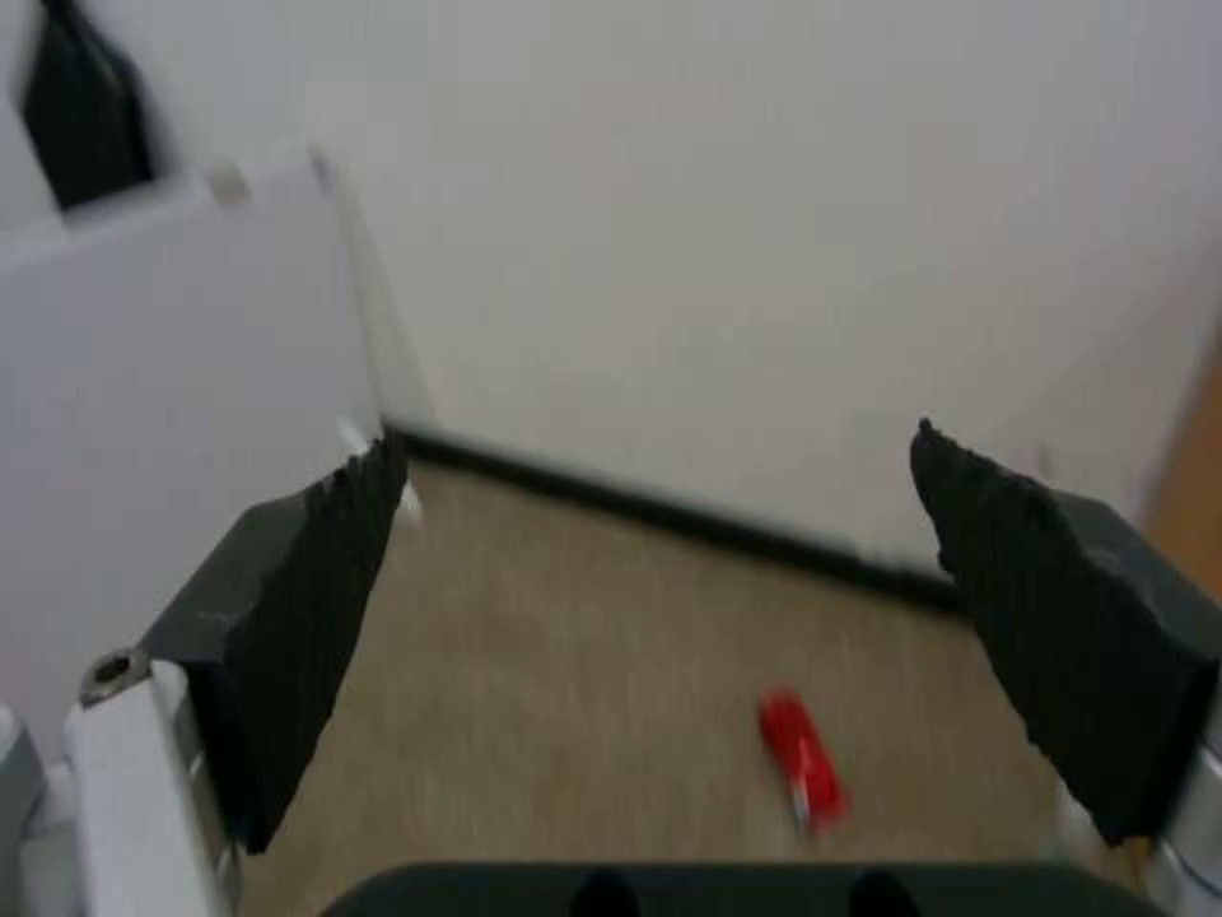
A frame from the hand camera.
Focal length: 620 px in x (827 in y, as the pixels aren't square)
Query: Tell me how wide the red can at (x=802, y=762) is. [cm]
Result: That'd be about 5.5 cm.
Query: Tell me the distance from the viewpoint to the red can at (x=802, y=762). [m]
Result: 0.655 m from the camera.
